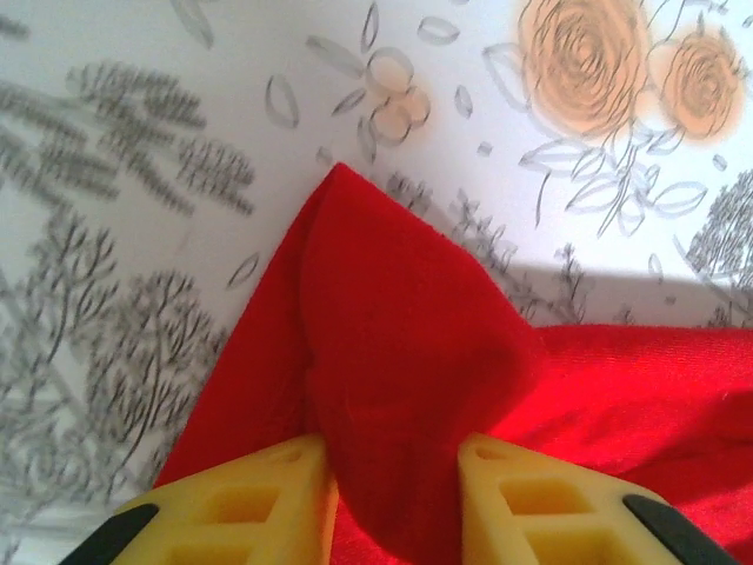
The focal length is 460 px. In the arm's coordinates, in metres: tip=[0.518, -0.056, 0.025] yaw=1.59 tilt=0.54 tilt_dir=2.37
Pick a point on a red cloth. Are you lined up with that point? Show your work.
Red cloth: at (374, 340)
Going straight down, the gripper lands at: (389, 451)
Offset right in the picture ~ -0.005 m
Offset up in the picture ~ 0.024 m
Picture right, in the arm's axes = (cos(yaw), sin(yaw)) = (cos(1.59), sin(1.59)) = (-0.019, 1.000)
Picture up, in the arm's axes = (-sin(yaw), cos(yaw)) = (-1.000, -0.019)
Move = offset right * picture right + offset up * picture up = -0.005 * (-0.019, 1.000) + 0.024 * (-1.000, -0.019) = (-0.024, -0.005) m
New position = tip + move = (0.518, -0.056) + (-0.024, -0.005) = (0.494, -0.061) m
Length of the move = sqrt((-0.024)**2 + (-0.005)**2) = 0.025 m
Lined up (within 0.02 m)? 0.025 >= 0.02, so no
